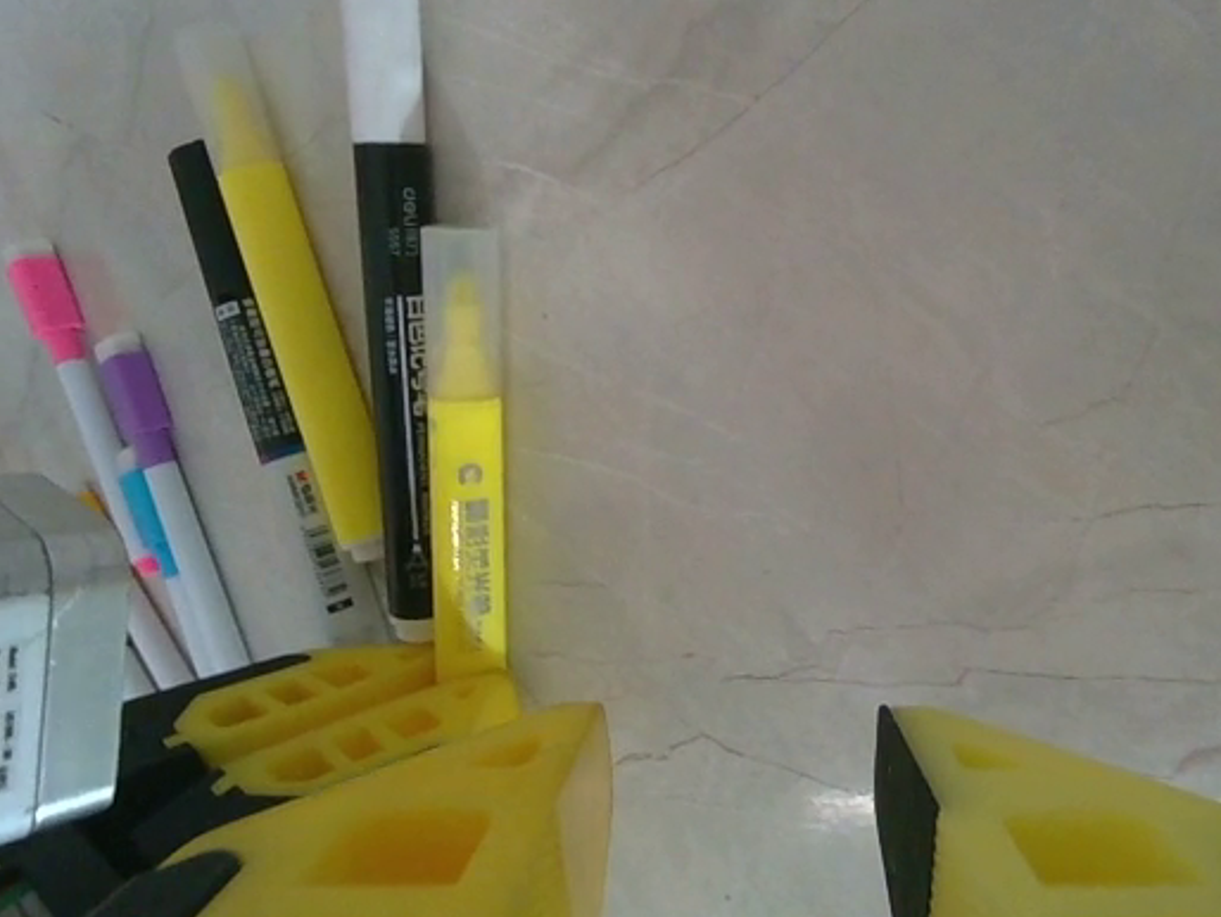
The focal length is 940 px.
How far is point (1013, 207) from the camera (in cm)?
13.9
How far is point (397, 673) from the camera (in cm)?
20.5
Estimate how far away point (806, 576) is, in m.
0.171
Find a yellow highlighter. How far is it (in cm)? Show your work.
Pixel: (310, 355)
Edge pixels: (202, 27), (378, 557)
Apparent size = sqrt((378 - 202)^2 + (557 - 27)^2) = 558 px
Physical size ≈ 14.3 cm
Depth = focal length * physical size / apparent size = 940 * 14.3 / 558 = 24.1 cm
